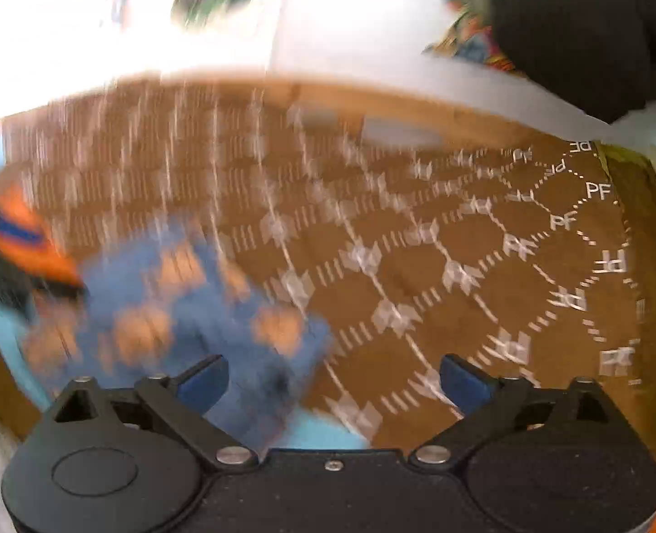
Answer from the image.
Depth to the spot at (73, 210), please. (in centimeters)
~34.5 cm
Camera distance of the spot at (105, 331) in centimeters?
~21.8 cm
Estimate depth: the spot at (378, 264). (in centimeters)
~31.3 cm
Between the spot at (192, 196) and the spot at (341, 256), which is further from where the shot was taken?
The spot at (192, 196)
